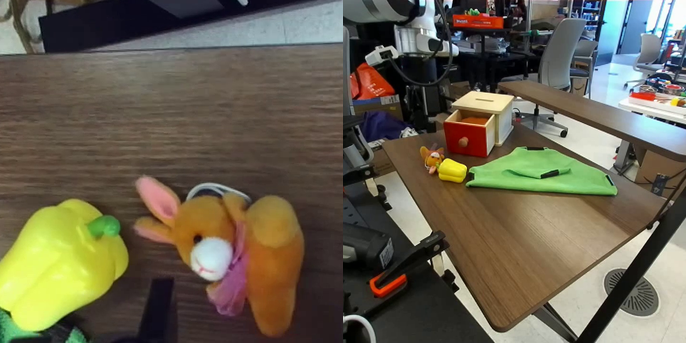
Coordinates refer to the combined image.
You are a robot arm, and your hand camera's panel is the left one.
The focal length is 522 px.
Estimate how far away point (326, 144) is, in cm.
22.7
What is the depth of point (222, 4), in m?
0.797
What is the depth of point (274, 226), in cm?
20.2
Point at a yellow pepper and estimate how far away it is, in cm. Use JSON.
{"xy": [54, 265], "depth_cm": 23.0}
